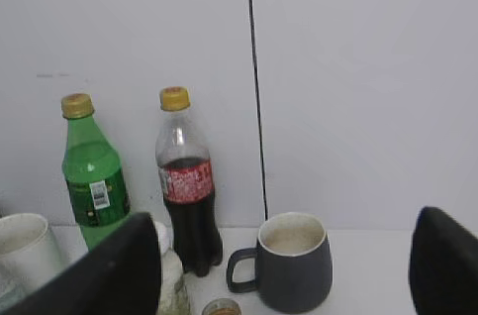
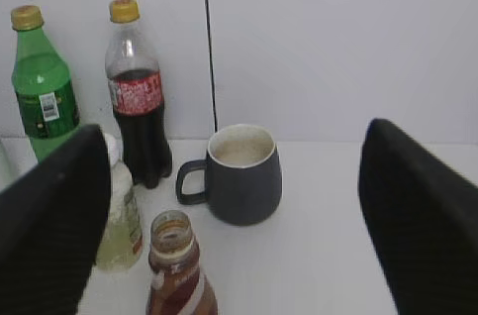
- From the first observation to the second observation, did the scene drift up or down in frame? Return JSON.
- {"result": "up"}
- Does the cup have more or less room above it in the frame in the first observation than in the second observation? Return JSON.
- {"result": "more"}
